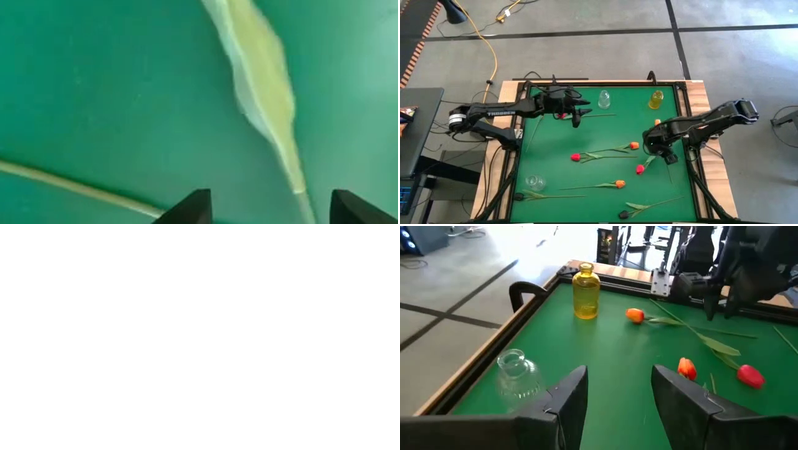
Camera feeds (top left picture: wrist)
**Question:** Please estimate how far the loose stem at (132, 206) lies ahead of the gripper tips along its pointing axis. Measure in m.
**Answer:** Approximately 0.087 meters.

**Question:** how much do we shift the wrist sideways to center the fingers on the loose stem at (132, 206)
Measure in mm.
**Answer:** Probably 65 millimeters left.

